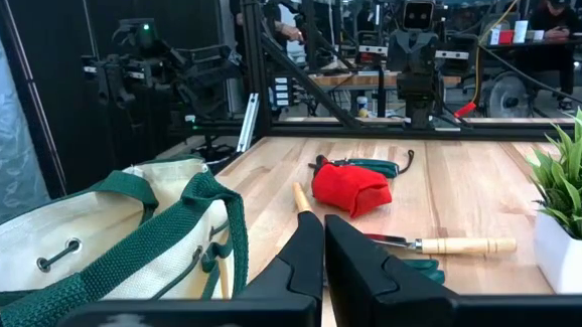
* **fingertips → the plant pot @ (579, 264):** 27.4 centimetres
* **fingertips → the red glove:** 32.2 centimetres
